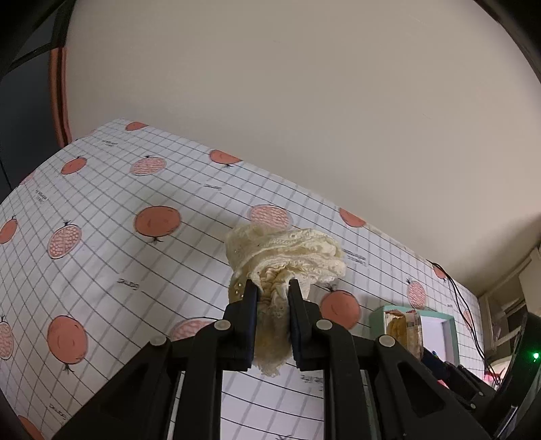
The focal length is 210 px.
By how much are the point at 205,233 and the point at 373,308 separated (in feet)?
0.92

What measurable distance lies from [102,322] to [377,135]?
0.53 m

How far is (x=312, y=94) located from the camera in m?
0.33

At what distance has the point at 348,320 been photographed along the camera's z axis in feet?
0.85

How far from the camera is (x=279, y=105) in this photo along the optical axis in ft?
1.21

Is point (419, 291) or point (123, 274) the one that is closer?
point (123, 274)

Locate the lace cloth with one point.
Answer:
[287, 254]

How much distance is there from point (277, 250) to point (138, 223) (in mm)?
247

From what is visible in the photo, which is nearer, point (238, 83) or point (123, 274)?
point (123, 274)

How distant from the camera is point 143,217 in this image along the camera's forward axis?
0.27 metres

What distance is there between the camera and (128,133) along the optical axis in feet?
1.30

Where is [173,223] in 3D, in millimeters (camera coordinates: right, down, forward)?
(-139, -14, 281)

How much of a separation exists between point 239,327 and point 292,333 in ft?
0.08

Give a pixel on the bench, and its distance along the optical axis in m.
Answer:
(118, 244), 0.231 m

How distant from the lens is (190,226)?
0.940 feet

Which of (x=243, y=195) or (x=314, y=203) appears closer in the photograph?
(x=243, y=195)

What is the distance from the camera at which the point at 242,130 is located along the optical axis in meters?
0.42

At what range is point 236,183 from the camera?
1.221 feet

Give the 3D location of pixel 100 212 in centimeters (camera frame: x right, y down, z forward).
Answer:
(-26.9, -3.3, 24.8)
